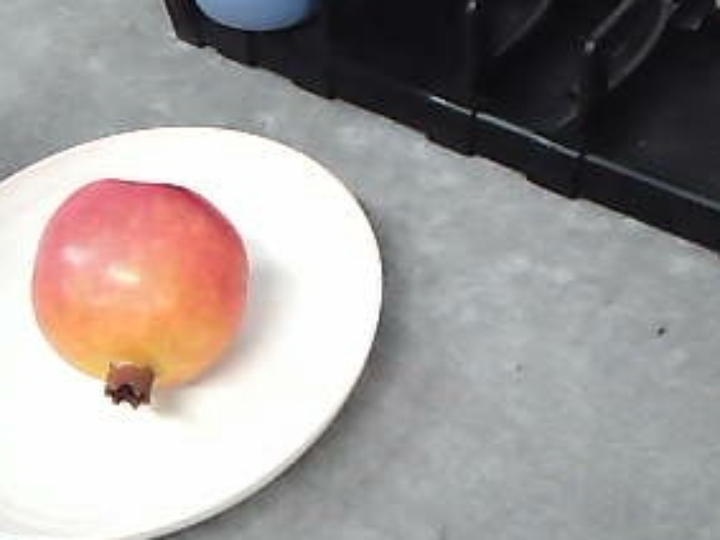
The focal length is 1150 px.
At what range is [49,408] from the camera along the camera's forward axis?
1.479 feet

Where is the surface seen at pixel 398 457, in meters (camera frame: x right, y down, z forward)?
(0.014, 0.068, 0.416)

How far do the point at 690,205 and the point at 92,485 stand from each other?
251 mm

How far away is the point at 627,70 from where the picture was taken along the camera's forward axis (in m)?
0.486

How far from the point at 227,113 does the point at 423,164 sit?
104 millimetres

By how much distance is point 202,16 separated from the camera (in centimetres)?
57.1

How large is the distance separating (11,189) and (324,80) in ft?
0.486

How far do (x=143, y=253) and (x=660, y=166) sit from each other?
21.3 cm

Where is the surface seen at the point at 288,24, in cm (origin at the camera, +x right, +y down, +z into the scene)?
(-3.2, -11.1, 53.1)

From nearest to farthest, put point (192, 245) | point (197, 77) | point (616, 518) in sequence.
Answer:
point (616, 518) → point (192, 245) → point (197, 77)

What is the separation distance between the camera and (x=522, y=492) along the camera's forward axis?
398 millimetres

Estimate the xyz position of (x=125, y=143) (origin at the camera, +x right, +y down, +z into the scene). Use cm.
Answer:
(-10.3, -5.5, 51.8)

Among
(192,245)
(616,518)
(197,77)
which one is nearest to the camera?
(616,518)

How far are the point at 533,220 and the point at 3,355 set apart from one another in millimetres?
223

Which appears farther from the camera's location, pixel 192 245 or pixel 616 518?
pixel 192 245

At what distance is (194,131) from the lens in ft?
1.681

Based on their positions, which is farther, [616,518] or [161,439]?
[161,439]

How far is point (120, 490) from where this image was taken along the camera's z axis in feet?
1.378

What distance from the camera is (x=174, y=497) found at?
0.413 meters

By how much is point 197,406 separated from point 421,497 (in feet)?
0.316

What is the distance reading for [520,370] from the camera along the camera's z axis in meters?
0.432

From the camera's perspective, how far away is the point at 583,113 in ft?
1.504
